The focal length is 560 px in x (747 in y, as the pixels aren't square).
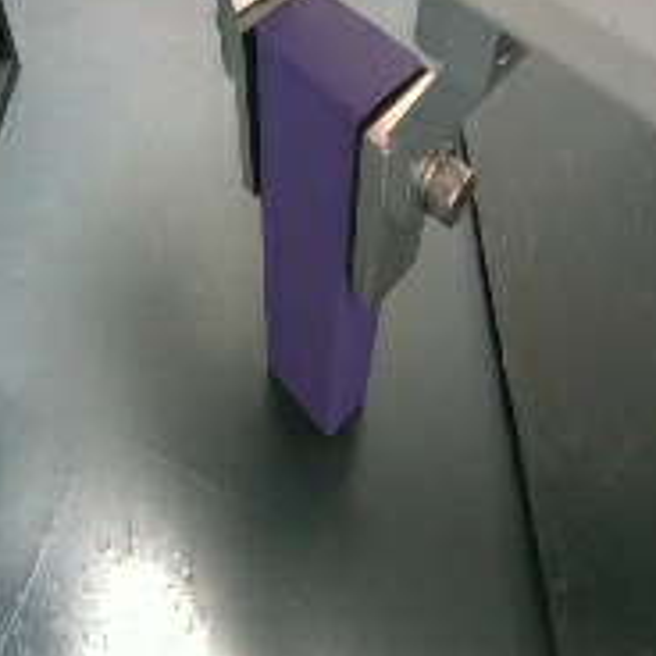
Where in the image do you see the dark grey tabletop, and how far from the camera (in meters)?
(105,615), 0.157 meters

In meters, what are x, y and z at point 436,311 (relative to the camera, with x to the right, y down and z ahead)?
(0.042, -0.005, 0.219)

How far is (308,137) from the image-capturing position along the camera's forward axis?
135 mm

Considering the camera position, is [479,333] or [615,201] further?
[479,333]

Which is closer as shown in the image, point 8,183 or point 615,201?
point 615,201

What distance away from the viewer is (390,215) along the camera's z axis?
0.132m

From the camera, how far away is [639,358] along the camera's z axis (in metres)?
0.171

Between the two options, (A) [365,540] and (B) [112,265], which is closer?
(A) [365,540]

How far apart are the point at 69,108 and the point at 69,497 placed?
0.458 feet

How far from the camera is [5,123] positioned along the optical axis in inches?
9.23

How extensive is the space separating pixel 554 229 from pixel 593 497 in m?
0.075

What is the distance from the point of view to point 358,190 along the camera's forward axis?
13.5 cm

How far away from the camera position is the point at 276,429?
18.9cm

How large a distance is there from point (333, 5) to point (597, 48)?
0.280 ft

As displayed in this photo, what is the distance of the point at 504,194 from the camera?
22.8 cm

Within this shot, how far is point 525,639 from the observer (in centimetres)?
17.0

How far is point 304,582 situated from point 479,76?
12.0 cm

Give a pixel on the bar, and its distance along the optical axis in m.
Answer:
(333,222), 0.145 m

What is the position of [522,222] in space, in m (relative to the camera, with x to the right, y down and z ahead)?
(0.074, -0.030, 0.217)
